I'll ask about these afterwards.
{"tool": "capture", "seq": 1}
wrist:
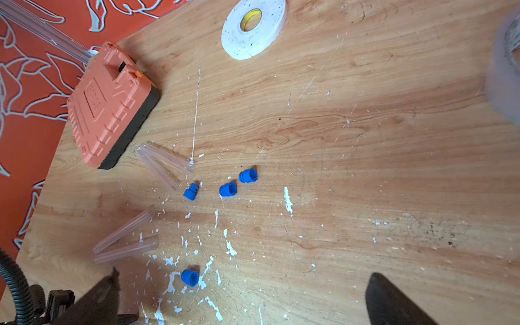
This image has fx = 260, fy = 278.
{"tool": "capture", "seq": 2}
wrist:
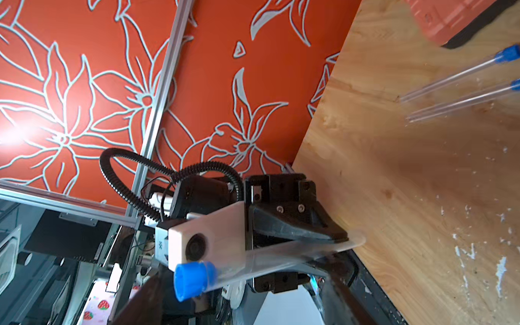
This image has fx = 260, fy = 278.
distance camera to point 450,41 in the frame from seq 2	372 millimetres.
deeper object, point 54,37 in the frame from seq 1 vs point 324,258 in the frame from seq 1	Point 54,37 in the frame from seq 1.
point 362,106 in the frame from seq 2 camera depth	552 millimetres.
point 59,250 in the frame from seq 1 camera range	525 millimetres.
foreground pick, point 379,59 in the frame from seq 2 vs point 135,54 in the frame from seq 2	Point 379,59 in the frame from seq 2.
